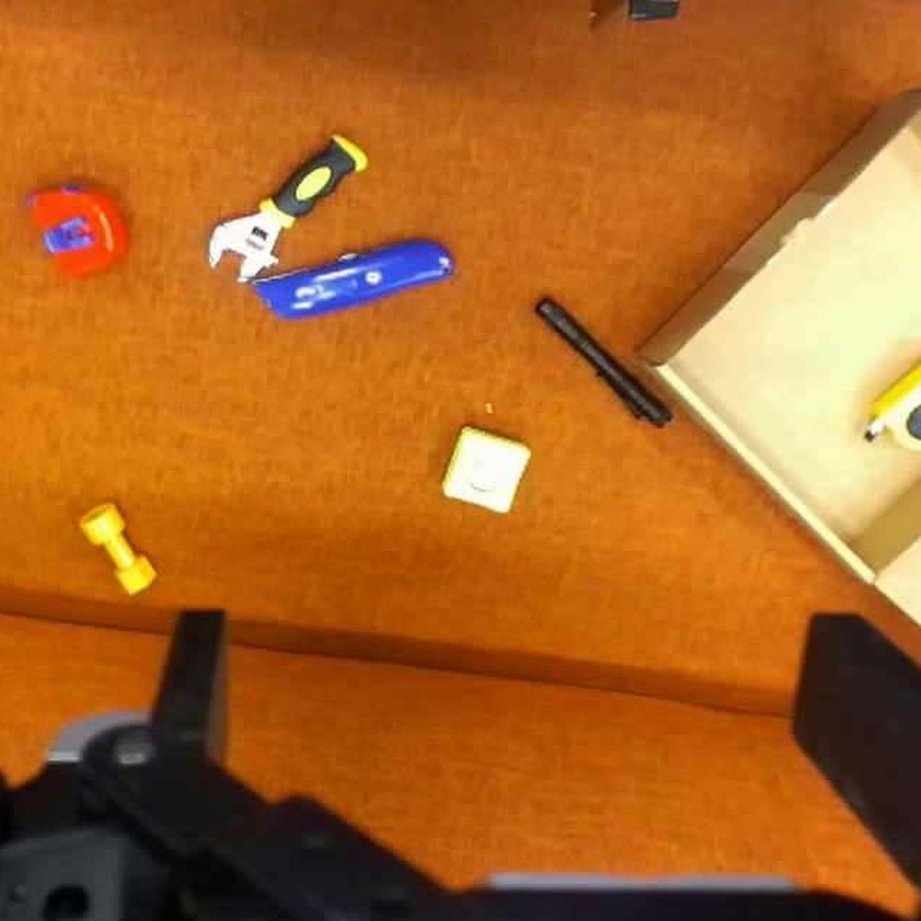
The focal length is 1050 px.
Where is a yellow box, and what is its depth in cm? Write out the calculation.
Location: (487, 469)
Opposite edges: (449, 458), (520, 482)
Apparent span = sqrt((520 - 449)^2 + (482 - 458)^2) = 75 px
Physical span ≈ 5.7 cm
Distance from the camera = focal length * physical span / apparent span = 1050 * 5.7 / 75 = 79.8 cm
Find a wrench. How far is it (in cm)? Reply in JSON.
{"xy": [303, 198], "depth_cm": 73.7}
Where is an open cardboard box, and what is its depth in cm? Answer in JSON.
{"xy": [855, 289], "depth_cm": 76.3}
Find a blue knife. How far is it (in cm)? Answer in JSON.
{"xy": [353, 280], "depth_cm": 74.9}
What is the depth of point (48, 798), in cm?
11.5
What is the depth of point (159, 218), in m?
0.757
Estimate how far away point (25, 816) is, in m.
0.112
